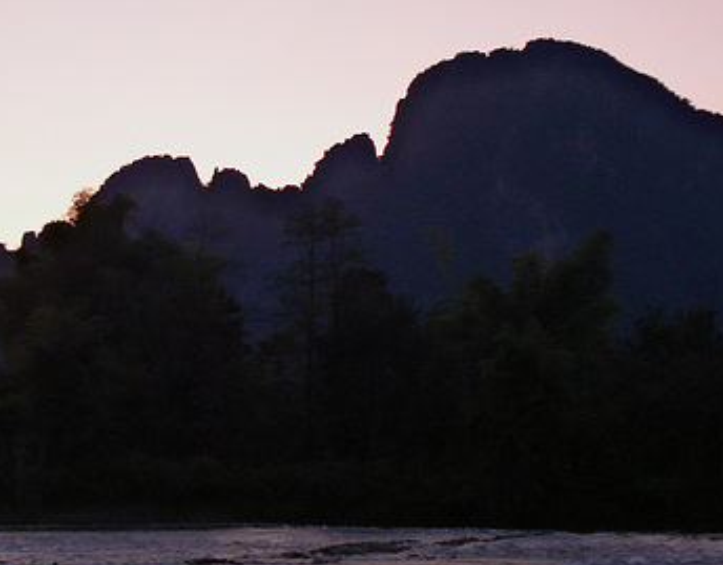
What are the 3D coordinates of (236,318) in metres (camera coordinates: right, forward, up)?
(-8.15, 74.22, -2.33)

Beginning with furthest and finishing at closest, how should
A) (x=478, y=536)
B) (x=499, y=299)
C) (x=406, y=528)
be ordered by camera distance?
(x=499, y=299)
(x=406, y=528)
(x=478, y=536)

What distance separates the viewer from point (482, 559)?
32968 mm

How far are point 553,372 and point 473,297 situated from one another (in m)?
8.41

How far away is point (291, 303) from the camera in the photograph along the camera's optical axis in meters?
74.7

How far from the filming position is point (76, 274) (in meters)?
70.4

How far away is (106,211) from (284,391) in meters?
16.5

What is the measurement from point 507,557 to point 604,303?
35.3 metres

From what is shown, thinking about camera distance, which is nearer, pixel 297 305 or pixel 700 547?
pixel 700 547

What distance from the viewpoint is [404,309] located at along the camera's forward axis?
7275cm

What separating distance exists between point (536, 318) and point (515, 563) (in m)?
36.6

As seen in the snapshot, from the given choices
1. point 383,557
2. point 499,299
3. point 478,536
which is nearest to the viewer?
point 383,557

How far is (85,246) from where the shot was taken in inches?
2813

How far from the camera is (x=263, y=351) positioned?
7687 centimetres

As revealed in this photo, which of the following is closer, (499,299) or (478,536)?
(478,536)

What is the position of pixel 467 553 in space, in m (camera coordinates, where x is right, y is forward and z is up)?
(3.30, 36.08, -8.49)

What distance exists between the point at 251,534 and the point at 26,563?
18621mm

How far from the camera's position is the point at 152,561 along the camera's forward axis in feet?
104

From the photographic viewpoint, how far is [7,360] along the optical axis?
6055 centimetres

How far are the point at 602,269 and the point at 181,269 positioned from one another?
25891 mm

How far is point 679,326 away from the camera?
76816 mm

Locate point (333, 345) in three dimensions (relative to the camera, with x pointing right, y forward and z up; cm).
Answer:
(-177, 7072, -390)

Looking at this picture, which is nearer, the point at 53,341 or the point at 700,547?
the point at 700,547
